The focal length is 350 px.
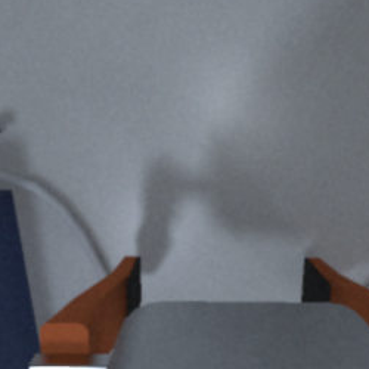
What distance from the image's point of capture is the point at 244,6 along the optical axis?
0.138 m

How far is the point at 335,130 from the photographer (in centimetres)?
14.6

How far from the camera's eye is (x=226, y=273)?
0.565ft

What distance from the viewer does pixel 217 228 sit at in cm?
16.6

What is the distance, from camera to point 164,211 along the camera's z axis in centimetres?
16.7

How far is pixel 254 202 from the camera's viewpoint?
160mm

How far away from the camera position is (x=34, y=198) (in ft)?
0.570

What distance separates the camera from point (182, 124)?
15.4 centimetres

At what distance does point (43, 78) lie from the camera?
156 millimetres
